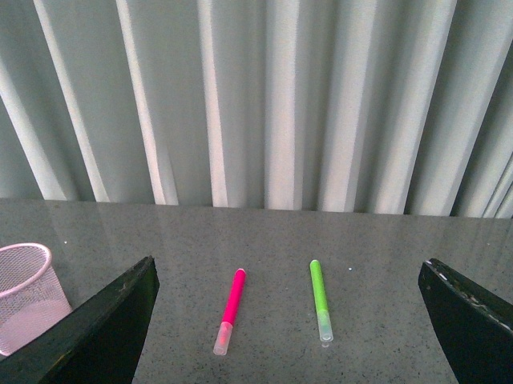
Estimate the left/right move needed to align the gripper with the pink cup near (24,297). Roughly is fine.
Left: 0.25 metres.

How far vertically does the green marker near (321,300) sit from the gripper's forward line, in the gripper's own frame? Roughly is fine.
Down: 0.26 metres.

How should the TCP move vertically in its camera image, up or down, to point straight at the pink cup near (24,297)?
Down.

